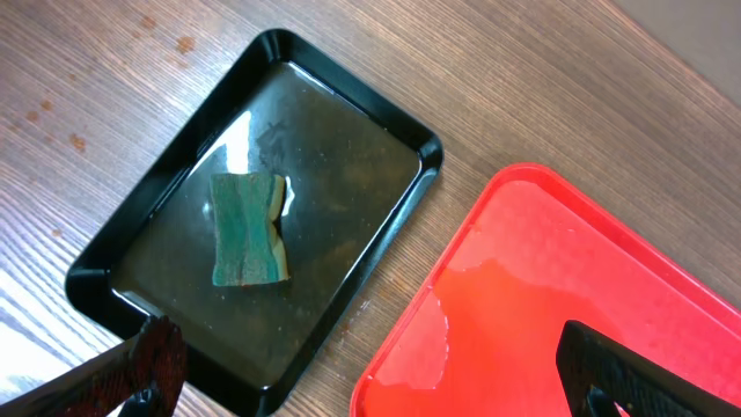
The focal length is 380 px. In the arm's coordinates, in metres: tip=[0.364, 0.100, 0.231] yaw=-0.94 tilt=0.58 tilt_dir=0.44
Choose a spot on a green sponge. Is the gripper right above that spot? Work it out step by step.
Green sponge: at (246, 192)
Spot straight below the gripper: (335, 278)
Offset right in the image ≈ -0.074 m
Offset up in the image ≈ 0.070 m
Image right, in the arm's axes = (cos(yaw), sin(yaw)) = (cos(-0.94), sin(-0.94)) = (0.590, -0.808)
Image up, in the arm's axes = (-sin(yaw), cos(yaw)) = (0.808, 0.590)
Move = offset right × image right + offset up × image up = -0.074 × (0.590, -0.808) + 0.070 × (0.808, 0.590) = (0.013, 0.101) m
Target = tip + move = (0.364, 0.100) + (0.013, 0.101) = (0.377, 0.201) m
Distance to move = √(0.013² + 0.101²) = 0.102 m
Lined up (within 0.02 m)? 0.102 ≥ 0.02, so no
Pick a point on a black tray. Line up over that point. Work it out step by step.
Black tray: at (356, 154)
Spot straight below the gripper: (335, 278)
Offset right in the image ≈ 0.016 m
Offset up in the image ≈ 0.112 m
Image right, in the arm's axes = (cos(yaw), sin(yaw)) = (cos(-0.94), sin(-0.94)) = (0.590, -0.808)
Image up, in the arm's axes = (-sin(yaw), cos(yaw)) = (0.808, 0.590)
Move = offset right × image right + offset up × image up = 0.016 × (0.590, -0.808) + 0.112 × (0.808, 0.590) = (0.100, 0.053) m
Target = tip + move = (0.364, 0.100) + (0.100, 0.053) = (0.464, 0.153) m
Distance to move = √(0.100² + 0.053²) = 0.113 m
Lined up before the move (within 0.02 m)? 0.113 ≥ 0.02, so no
